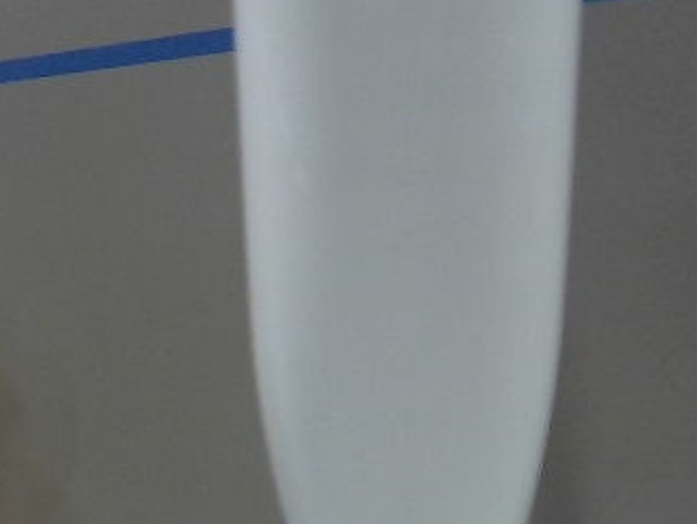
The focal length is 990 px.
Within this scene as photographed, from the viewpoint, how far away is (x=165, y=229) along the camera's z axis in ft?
1.44

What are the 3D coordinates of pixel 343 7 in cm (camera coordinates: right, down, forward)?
(-0.1, -2.7, 10.9)

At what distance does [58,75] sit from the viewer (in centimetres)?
45.4

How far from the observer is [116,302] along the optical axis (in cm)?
44.9

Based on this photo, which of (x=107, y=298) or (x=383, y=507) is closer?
(x=383, y=507)

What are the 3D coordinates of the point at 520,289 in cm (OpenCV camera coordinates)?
(2.0, 0.3, 11.4)

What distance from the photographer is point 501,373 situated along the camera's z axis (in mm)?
114

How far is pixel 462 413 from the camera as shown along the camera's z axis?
0.11m

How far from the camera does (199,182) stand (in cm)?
43.3

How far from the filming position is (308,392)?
0.12 meters

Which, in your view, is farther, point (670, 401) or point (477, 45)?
point (670, 401)

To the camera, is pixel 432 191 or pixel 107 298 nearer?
pixel 432 191

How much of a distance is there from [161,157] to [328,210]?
0.34 m

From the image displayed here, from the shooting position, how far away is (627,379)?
37.7 cm

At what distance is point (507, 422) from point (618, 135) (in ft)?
0.92

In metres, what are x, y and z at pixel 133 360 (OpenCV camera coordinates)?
(-0.098, 0.045, 0.447)

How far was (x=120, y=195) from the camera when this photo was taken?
0.45m

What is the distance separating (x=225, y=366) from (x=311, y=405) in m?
0.32

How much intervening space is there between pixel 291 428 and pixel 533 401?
29 mm

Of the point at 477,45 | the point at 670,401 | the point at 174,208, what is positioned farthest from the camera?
the point at 174,208

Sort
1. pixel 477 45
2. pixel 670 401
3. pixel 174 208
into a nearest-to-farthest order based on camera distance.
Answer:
pixel 477 45
pixel 670 401
pixel 174 208

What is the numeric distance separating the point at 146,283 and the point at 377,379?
0.34 metres
